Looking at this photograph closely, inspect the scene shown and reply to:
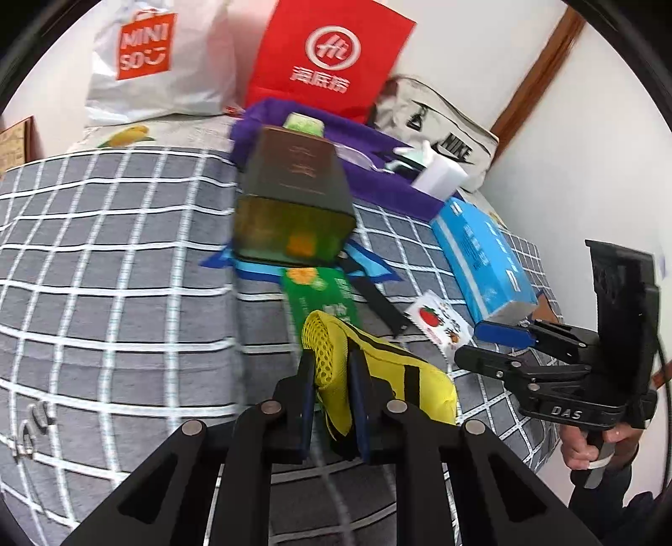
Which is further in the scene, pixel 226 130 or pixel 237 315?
pixel 226 130

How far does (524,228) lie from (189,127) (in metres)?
0.843

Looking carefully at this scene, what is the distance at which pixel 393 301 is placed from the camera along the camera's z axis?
21.8 cm

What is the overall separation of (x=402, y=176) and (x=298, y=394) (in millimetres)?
387

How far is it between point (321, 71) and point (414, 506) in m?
0.492

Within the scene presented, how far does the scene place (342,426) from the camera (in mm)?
102

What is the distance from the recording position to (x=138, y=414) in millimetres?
96

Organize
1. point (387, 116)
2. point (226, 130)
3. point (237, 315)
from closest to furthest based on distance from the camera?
point (237, 315) < point (226, 130) < point (387, 116)

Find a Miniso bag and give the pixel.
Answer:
[155,58]

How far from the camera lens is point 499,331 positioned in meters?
0.193

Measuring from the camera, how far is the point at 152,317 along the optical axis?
0.428 feet

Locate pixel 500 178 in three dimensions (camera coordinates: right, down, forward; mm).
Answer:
(546, -365, 640)

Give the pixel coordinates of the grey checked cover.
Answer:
[105, 294]

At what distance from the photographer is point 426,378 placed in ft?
0.469

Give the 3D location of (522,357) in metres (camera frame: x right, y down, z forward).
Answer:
(0.237, 0.081, 0.249)

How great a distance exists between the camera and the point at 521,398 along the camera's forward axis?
0.361 feet

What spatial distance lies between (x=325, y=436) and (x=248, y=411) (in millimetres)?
80

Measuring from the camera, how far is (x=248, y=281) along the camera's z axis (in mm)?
176
